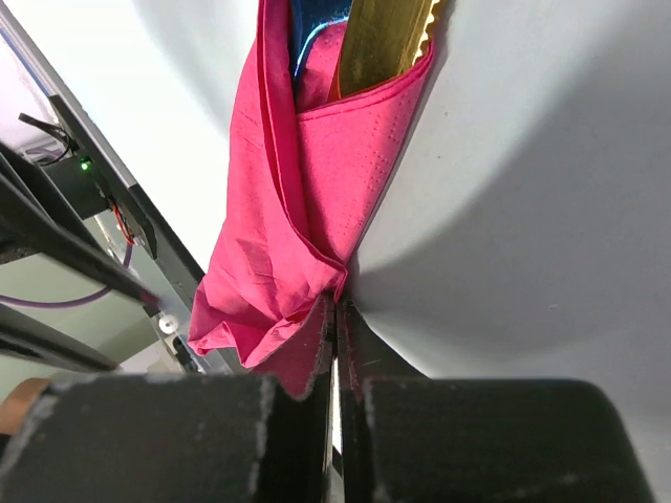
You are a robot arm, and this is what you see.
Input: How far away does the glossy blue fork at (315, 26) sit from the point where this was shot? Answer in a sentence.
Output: The camera sees the glossy blue fork at (315, 26) at a depth of 0.087 meters.
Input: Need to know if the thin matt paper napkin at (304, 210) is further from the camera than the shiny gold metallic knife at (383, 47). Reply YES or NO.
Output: YES
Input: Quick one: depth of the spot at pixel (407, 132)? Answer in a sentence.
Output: The camera depth at the spot at pixel (407, 132) is 0.085 meters.
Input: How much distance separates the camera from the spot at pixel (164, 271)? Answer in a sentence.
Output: In camera coordinates, the spot at pixel (164, 271) has a depth of 0.457 meters.
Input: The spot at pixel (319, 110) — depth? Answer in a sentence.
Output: The depth of the spot at pixel (319, 110) is 0.095 meters.
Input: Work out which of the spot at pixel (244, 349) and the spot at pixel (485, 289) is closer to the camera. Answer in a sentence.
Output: Comparing how far the spot at pixel (244, 349) and the spot at pixel (485, 289) are from the camera, the nearer is the spot at pixel (485, 289).
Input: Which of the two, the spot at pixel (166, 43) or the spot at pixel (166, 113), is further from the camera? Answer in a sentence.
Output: Comparing how far the spot at pixel (166, 43) and the spot at pixel (166, 113) are from the camera, the farther is the spot at pixel (166, 113).
